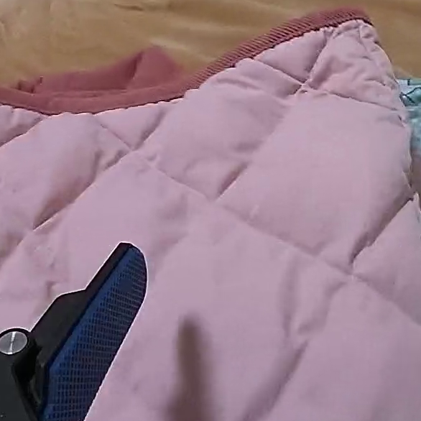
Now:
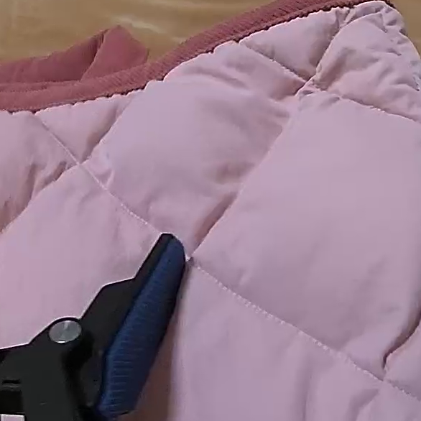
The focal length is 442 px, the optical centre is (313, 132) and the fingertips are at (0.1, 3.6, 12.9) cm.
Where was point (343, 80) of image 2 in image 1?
[329, 81]
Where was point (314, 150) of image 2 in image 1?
[308, 135]
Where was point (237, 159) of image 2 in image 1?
[255, 142]
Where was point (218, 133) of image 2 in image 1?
[241, 124]
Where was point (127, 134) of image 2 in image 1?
[171, 127]
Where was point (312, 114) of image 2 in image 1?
[306, 105]
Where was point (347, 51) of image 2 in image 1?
[332, 59]
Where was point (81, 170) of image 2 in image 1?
[134, 155]
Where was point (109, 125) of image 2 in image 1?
[157, 123]
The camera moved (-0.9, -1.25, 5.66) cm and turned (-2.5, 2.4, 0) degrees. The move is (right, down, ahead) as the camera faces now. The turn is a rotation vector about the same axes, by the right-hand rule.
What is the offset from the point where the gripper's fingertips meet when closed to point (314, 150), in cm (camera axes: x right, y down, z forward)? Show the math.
Match in image 1: (308, 135)
Lens distortion: small
Without the rotation = (308, 135) rotated by (2.5, -2.4, 0) degrees = (289, 116)
Shift in y = 116 - 150 = -34 px
Pixels from centre = 116 - 132 = -16 px
Depth = (focal length × move down - pixels from centre × move ahead) / shift = (442 × (-1.25) - (-16) × 5.66) / (-34) = (-552.5 - (-90.56)) / (-34) = -461.94 / (-34) = 13.6 cm
Right of the camera = (x - centre x) × depth / focal length = (314 - 313) × 13.6 / 442 = 0.0 cm
Down from the camera = (y - centre y) × depth / focal length = (150 - 132) × 13.6 / 442 = 0.6 cm
Offset = (right, down, depth) - fingertips = (0.0, 0.6, 13.6) - (0.1, 3.6, 12.9) = (-0.1, -3.0, 0.7) cm
If I closed now, would that point be between the fingertips? no
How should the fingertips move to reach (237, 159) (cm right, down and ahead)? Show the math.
Match in image 1: (255, 142)
Lens distortion: small
Without the rotation = (255, 142) rotated by (2.5, -2.4, 0) degrees = (236, 123)
Shift in y = 123 - 159 = -36 px
Pixels from centre = 123 - 132 = -9 px
Depth = (focal length × move down - pixels from centre × move ahead) / shift = (442 × (-1.25) - (-9) × 5.66) / (-36) = (-552.5 - (-50.94)) / (-36) = -501.56 / (-36) = 13.9 cm
Right of the camera = (x - centre x) × depth / focal length = (237 - 313) × 13.9 / 442 = -2.4 cm
Down from the camera = (y - centre y) × depth / focal length = (159 - 132) × 13.9 / 442 = 0.8 cm
Offset = (right, down, depth) - fingertips = (-2.4, 0.8, 13.9) - (0.1, 3.6, 12.9) = (-2.5, -2.8, 1.0) cm
If I closed now, would that point be between the fingertips? no
